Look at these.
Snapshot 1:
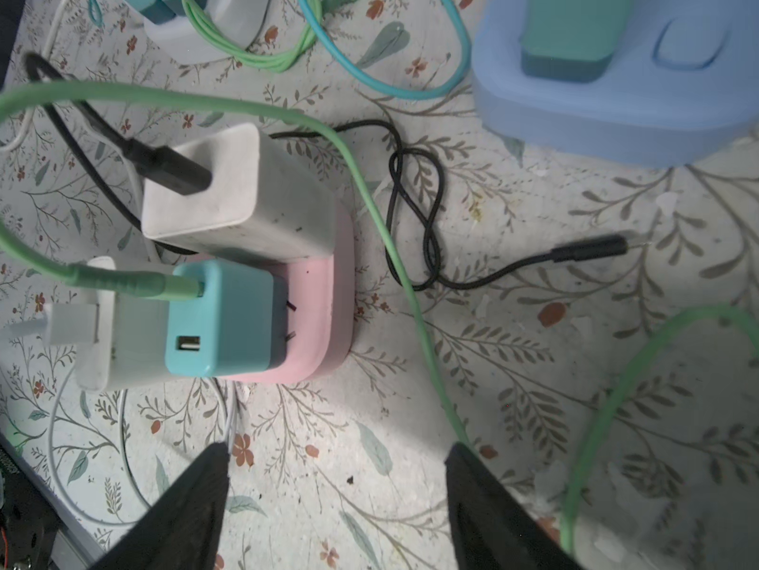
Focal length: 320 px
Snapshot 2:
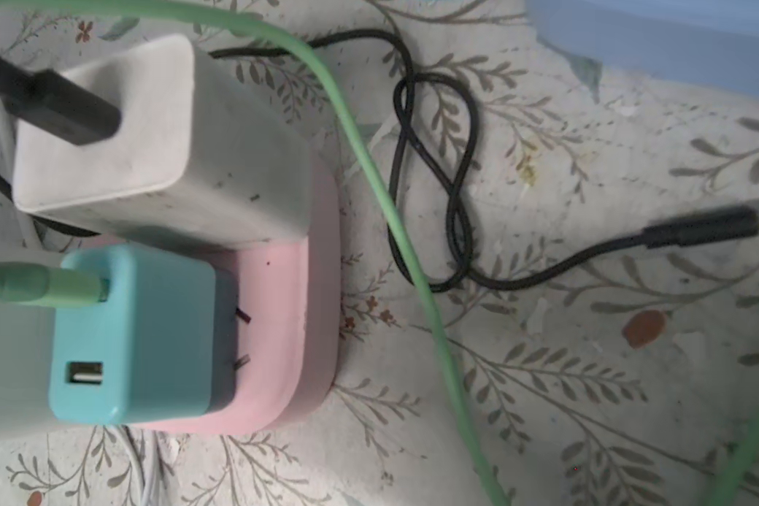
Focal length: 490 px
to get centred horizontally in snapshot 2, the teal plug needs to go right.
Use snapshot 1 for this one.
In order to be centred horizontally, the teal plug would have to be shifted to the right.
